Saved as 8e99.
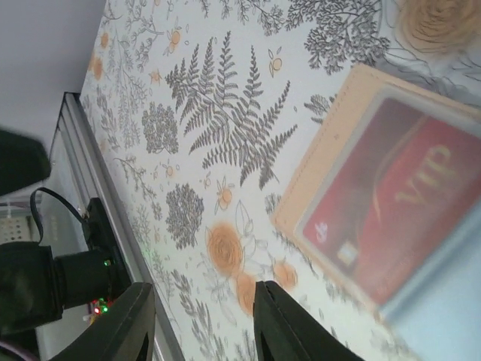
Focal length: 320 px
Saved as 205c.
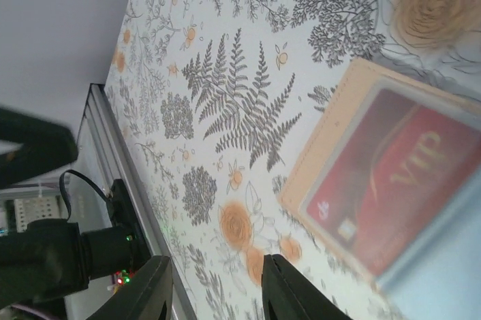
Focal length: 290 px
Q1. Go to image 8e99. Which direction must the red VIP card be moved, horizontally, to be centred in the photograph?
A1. Left

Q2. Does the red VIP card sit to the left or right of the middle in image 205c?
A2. Right

